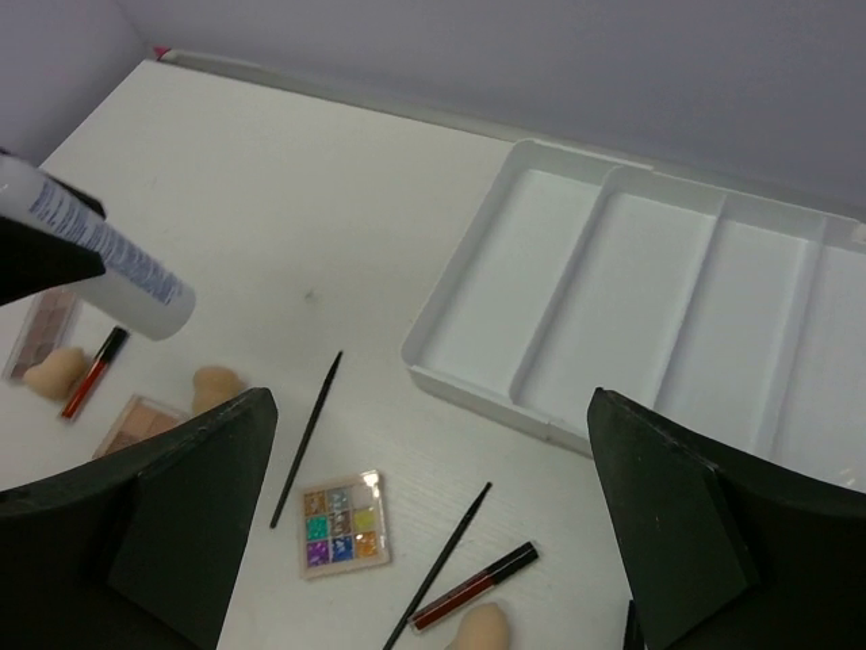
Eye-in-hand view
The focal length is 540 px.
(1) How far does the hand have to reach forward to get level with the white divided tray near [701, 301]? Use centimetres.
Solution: 23.2 cm.
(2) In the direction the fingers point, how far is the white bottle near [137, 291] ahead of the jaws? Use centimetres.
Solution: 13.7 cm.
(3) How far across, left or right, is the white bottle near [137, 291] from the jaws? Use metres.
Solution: Left: 0.174 m.
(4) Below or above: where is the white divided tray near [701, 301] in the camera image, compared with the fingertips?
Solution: Above.
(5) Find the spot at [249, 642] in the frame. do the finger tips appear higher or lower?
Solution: Higher.
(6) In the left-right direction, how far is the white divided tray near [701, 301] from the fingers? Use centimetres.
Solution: Right: 23.3 cm.
